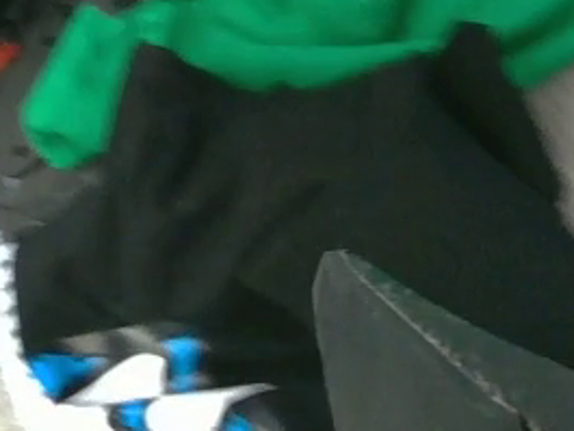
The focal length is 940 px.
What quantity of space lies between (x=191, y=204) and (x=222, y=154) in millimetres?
21

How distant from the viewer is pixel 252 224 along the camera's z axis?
0.320m

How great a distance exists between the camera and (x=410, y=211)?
0.985ft

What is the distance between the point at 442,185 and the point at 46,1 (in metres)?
0.245

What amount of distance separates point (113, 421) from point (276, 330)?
6.8 cm

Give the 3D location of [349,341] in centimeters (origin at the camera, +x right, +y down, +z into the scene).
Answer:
(0.8, 1.8, 14.1)

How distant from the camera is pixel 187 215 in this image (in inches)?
12.92

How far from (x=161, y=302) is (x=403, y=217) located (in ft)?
0.327

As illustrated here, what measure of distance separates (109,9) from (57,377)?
0.880 ft

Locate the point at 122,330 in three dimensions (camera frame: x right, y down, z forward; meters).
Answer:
(-0.066, 0.045, 0.369)

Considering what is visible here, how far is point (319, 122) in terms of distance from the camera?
0.312 metres

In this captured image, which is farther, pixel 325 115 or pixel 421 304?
pixel 325 115

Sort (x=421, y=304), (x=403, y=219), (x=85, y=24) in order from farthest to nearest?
(x=85, y=24)
(x=403, y=219)
(x=421, y=304)

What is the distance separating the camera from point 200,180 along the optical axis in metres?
0.331

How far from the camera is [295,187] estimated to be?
12.20 inches

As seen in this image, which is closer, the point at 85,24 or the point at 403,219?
the point at 403,219

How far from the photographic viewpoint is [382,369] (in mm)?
126

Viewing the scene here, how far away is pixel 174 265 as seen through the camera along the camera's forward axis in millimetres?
338

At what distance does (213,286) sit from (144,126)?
2.46 inches

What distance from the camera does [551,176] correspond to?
331 millimetres

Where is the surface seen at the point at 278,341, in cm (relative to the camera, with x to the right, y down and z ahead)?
(-0.5, 4.5, 34.5)

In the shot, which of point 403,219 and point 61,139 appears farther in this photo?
point 61,139

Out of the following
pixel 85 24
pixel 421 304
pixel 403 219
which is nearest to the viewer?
pixel 421 304
